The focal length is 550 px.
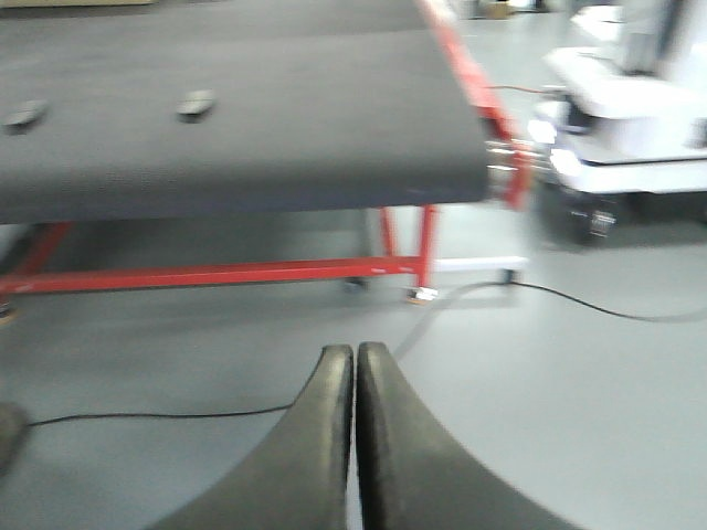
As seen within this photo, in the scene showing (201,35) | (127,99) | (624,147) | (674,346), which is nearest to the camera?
(127,99)

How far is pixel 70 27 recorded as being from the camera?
1.240 meters

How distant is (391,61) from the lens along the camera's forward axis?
3.343 feet

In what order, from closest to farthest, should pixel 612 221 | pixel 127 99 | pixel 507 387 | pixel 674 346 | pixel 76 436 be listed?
pixel 127 99
pixel 76 436
pixel 507 387
pixel 674 346
pixel 612 221

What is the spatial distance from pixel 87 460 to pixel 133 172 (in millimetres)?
836

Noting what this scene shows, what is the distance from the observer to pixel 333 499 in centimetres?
6.4

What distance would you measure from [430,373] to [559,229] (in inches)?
34.73

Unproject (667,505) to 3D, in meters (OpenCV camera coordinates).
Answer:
(0.669, 0.549, 1.165)

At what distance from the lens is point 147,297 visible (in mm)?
1694

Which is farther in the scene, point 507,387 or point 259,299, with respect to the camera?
point 259,299

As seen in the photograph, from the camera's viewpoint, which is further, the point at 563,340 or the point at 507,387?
the point at 563,340

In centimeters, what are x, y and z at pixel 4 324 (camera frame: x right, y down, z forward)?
(-101.6, 22.5, 160.6)

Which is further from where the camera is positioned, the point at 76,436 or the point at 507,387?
the point at 507,387

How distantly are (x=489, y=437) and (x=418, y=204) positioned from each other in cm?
79.7

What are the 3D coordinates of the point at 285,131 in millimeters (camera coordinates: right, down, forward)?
(-98, -168, 792)

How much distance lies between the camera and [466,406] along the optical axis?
1.366m

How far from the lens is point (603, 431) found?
131.4 cm

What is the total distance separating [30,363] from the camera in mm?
1479

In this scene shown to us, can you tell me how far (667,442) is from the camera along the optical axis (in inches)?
50.71

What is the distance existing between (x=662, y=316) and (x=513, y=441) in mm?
689

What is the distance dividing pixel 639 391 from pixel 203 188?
124.1 cm

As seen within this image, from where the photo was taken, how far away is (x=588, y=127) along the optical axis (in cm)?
187.1

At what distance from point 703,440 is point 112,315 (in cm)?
159.6
